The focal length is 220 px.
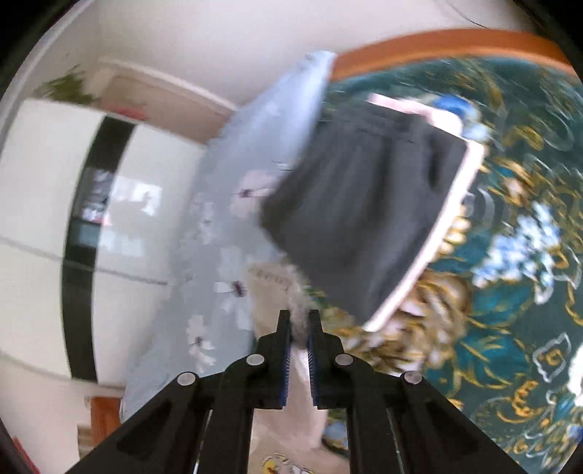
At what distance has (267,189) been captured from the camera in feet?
1.51

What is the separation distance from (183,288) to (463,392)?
3.055 ft

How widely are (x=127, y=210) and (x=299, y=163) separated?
4.790 ft

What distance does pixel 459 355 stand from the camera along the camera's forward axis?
0.19 meters

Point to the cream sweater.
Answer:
(302,365)

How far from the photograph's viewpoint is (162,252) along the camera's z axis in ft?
4.57

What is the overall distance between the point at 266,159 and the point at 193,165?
3.985 ft

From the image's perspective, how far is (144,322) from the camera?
1367 millimetres

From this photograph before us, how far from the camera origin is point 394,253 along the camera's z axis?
0.21 m

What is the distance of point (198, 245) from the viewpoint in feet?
2.52

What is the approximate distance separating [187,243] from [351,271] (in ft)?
2.90

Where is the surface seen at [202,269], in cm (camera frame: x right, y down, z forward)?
(-29.5, 3.8, 66.8)

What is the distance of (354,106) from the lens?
23.8 cm

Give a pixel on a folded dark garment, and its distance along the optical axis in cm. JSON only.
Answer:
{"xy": [364, 212], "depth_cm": 22.0}

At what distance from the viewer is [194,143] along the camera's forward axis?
1360 millimetres

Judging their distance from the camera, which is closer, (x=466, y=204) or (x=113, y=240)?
(x=466, y=204)

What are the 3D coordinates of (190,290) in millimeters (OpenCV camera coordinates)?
(-381, 118, 745)

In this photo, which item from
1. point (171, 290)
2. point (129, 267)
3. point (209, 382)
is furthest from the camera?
point (129, 267)

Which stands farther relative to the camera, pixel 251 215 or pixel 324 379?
pixel 251 215
